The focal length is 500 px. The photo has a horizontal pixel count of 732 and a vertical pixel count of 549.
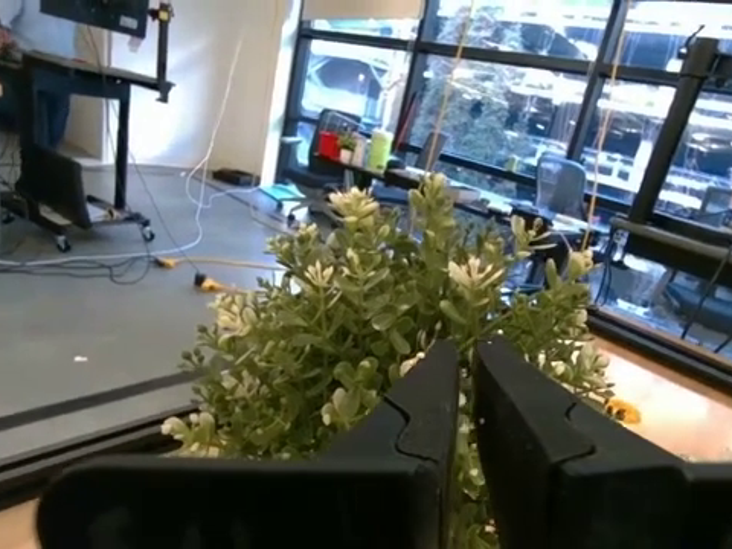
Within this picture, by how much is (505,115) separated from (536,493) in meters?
4.124

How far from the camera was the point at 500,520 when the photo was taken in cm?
7.6

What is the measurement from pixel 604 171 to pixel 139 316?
9.991 feet

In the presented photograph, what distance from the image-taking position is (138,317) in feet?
7.647

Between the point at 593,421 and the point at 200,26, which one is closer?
the point at 593,421

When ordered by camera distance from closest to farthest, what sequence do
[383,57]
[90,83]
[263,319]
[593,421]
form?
[593,421] → [263,319] → [90,83] → [383,57]

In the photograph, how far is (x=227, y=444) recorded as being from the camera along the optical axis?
0.615ft

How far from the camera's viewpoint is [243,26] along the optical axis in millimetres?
4725

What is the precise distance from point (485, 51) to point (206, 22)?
2490 mm

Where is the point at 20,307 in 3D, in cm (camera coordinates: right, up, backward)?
(-145.7, -14.0, -221.1)

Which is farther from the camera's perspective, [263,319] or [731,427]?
[731,427]

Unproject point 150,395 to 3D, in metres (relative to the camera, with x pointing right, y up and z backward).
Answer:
(-0.770, -0.436, -1.837)

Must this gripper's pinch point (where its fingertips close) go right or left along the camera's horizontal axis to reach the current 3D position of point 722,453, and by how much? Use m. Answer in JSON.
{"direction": "right", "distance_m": 0.351}

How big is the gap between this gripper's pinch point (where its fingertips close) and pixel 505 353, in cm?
1.8

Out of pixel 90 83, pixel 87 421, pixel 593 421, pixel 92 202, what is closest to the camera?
pixel 593 421

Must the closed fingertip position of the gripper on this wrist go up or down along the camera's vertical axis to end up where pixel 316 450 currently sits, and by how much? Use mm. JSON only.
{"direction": "down", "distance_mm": 41}

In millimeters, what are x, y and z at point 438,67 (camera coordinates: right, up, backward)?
(623, 1759, -4176)

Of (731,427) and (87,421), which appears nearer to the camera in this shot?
(731,427)

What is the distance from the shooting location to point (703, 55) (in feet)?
3.159

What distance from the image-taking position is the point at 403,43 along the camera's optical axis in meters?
4.352

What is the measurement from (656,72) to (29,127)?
12.655ft

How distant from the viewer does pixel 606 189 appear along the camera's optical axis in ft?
11.028

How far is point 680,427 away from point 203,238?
11.144 feet

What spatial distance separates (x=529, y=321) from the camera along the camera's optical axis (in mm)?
173

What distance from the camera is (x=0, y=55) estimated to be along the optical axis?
282.4 cm

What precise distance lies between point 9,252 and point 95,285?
56.2cm

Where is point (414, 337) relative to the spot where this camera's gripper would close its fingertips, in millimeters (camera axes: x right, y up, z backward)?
(-3, -2, -65)
